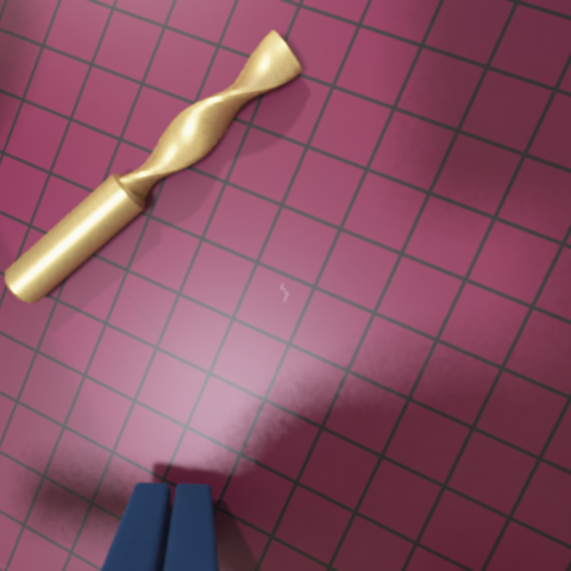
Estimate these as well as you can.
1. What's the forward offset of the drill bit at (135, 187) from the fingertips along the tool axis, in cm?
1.5 cm.
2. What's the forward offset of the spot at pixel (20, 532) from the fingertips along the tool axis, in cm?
0.9 cm.
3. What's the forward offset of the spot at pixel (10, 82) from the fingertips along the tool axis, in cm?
3.5 cm.
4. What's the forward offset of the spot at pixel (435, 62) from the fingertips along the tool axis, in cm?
1.8 cm.
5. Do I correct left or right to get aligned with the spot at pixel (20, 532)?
Left.
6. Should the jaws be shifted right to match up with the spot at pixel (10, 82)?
No.
